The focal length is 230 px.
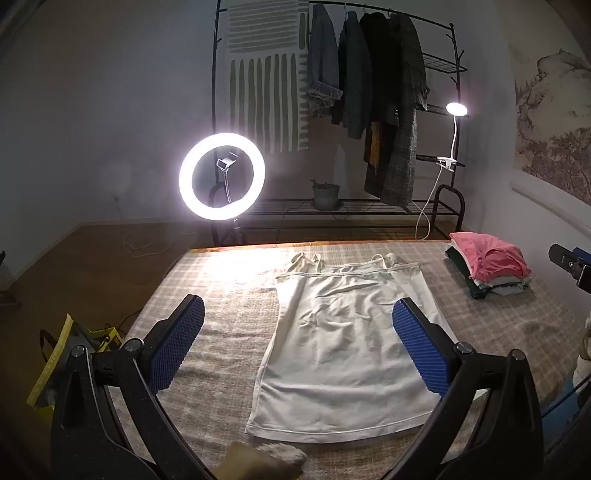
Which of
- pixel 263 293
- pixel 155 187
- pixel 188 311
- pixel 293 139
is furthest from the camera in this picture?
pixel 155 187

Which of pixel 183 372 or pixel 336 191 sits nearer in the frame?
pixel 183 372

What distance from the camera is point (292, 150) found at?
1110 millimetres

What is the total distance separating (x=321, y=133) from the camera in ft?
4.74

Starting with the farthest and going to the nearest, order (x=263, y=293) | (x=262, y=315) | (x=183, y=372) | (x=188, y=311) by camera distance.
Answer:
(x=263, y=293) → (x=262, y=315) → (x=183, y=372) → (x=188, y=311)

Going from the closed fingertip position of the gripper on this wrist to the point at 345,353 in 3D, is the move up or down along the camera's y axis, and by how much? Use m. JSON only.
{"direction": "down", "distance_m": 0.165}

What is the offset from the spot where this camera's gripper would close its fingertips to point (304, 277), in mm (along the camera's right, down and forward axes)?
(21, 70, 410)

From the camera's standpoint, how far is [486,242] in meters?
0.50

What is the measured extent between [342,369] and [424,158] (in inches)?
46.07

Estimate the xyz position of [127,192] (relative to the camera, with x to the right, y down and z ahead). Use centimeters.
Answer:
(-150.6, -36.4, 159.1)

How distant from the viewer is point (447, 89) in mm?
1188

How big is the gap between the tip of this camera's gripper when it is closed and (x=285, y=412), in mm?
246

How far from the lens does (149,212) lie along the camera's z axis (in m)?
1.66

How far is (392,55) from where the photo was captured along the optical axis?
73.4 cm

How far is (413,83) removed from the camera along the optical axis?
728 millimetres

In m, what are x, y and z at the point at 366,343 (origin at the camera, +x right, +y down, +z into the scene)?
(0.123, 0.191, 0.349)

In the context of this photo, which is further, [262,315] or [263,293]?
[263,293]

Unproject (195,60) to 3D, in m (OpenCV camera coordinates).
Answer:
(-0.714, -1.227, 1.134)

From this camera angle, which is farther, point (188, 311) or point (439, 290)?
point (439, 290)

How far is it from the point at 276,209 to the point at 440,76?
63.71 inches

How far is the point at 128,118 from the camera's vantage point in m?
1.31

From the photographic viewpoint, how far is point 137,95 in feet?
4.04

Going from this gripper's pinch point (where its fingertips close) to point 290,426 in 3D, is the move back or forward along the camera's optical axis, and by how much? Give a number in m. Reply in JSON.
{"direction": "forward", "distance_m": 0.095}

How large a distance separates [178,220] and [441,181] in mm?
2158

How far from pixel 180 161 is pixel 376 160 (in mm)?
1351

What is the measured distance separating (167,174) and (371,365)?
1.78 m

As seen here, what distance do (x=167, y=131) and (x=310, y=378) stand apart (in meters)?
1.76
